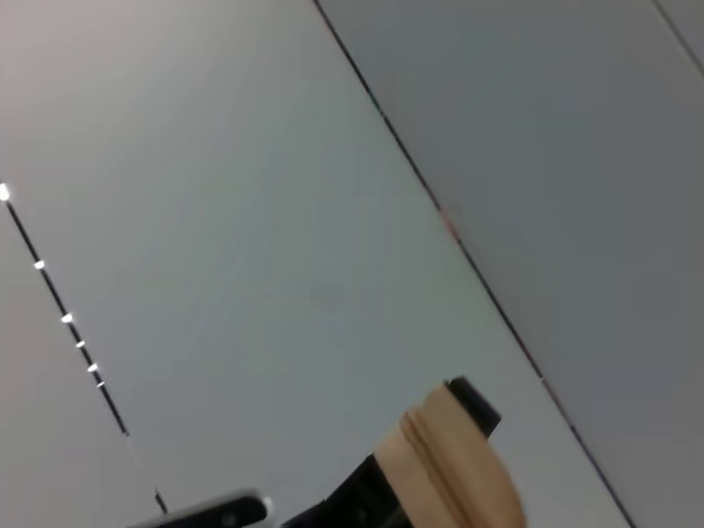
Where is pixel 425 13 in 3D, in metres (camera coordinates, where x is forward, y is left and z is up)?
(0.804, -0.075, 0.258)

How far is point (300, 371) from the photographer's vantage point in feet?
2.80

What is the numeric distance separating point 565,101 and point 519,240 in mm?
192

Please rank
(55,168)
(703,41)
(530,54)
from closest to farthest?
(703,41), (530,54), (55,168)

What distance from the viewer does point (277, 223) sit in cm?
90.1

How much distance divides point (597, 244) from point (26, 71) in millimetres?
655

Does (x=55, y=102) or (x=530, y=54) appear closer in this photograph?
(x=530, y=54)

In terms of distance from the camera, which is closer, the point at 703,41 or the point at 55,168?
the point at 703,41

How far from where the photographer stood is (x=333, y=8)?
962mm

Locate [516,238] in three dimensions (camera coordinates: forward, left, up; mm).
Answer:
(845, -179, 27)

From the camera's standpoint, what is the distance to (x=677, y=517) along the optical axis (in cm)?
81.8

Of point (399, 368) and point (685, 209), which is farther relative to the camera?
point (399, 368)

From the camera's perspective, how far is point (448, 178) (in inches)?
35.54

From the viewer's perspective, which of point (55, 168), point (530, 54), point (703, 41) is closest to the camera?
point (703, 41)

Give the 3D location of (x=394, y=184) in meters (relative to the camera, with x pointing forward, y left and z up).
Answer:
(0.943, -0.052, 0.096)

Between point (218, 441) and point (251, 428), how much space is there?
0.04 metres

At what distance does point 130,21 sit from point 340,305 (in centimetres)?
42.7

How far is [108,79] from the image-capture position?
91.4 cm

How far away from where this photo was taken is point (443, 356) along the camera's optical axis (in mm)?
892

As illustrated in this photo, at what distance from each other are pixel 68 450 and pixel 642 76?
0.63m

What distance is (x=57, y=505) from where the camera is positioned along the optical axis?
2.517ft

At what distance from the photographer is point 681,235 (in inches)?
25.50

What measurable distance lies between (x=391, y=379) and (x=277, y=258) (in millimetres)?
188
